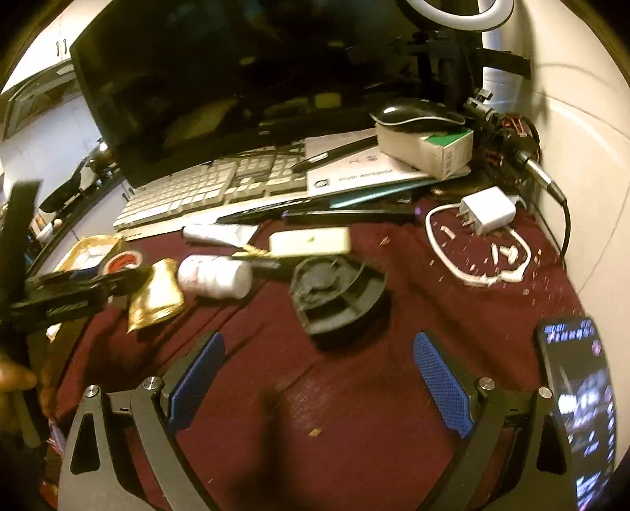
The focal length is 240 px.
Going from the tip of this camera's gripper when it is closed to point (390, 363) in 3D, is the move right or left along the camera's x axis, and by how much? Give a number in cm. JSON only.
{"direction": "right", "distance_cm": 4.4}

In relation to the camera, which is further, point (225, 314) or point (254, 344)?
point (225, 314)

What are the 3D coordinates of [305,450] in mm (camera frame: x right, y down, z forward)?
(-6, 102, 106)

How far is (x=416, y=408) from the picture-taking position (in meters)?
0.111

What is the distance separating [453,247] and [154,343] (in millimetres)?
285

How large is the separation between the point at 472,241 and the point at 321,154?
20.2 centimetres

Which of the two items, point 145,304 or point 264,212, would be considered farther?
point 264,212

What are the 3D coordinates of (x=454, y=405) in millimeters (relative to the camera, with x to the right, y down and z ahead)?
(49, 49, 65)

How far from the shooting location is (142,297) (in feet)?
0.617

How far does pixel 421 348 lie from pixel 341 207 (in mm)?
186

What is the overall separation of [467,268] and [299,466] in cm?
18.8

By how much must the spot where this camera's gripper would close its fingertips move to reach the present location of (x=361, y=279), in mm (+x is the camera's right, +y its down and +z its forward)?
(29, -28, 29)

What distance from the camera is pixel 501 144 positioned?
177 millimetres

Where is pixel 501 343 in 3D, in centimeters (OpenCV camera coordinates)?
(12.2, 5.1, 11.9)

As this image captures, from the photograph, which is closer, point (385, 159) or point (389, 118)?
point (389, 118)

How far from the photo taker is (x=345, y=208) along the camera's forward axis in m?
0.250

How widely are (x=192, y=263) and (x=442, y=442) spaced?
0.224 metres

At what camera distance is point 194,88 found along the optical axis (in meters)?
0.280

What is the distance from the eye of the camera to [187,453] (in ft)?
0.349

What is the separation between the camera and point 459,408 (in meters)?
0.061

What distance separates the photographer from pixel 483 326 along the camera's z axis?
0.132 metres

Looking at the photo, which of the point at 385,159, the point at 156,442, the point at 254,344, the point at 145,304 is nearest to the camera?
the point at 156,442

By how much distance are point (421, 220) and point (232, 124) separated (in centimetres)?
32.9

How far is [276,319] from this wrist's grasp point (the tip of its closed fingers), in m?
0.056

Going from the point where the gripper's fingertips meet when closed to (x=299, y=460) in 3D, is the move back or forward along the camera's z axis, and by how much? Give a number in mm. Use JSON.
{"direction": "back", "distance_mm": 27}

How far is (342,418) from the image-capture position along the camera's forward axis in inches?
4.60

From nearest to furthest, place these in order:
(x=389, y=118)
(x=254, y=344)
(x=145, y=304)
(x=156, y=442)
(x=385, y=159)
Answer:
1. (x=156, y=442)
2. (x=254, y=344)
3. (x=145, y=304)
4. (x=389, y=118)
5. (x=385, y=159)
